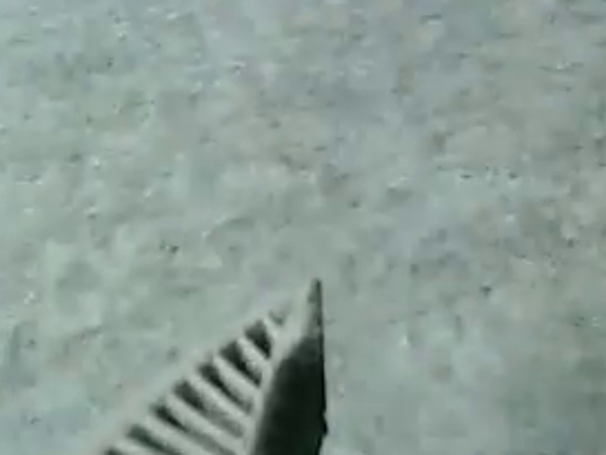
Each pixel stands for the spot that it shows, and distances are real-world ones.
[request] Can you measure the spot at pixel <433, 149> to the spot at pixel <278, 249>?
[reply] Approximately 45 millimeters.
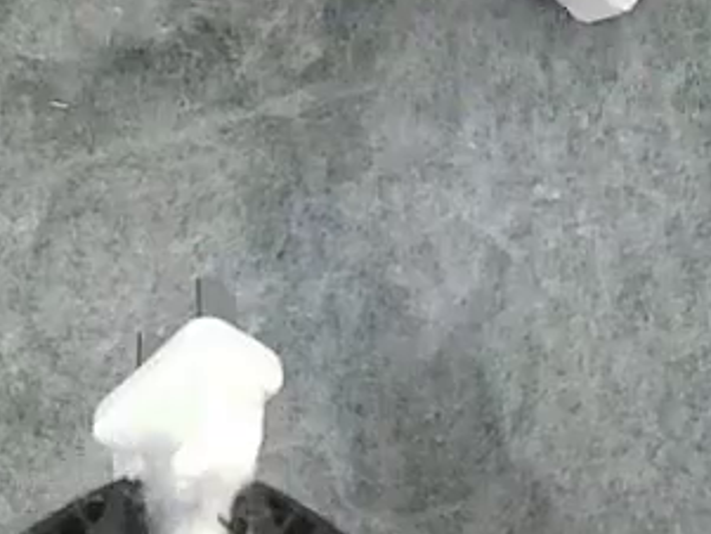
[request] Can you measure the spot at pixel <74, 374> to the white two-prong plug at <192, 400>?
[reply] Approximately 140 millimeters.
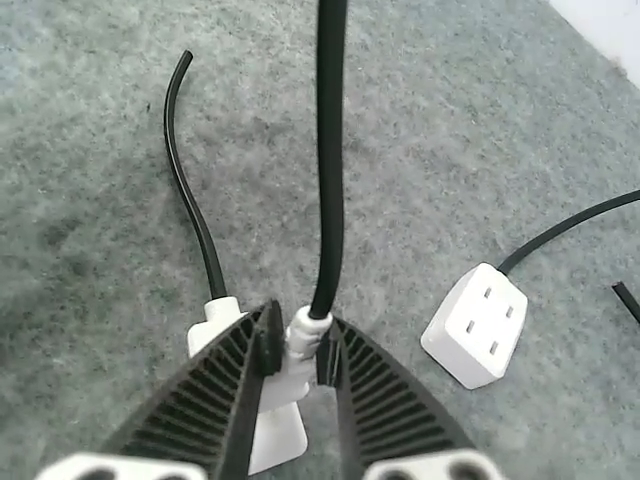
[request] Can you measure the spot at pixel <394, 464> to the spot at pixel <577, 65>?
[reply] Approximately 383 millimeters.
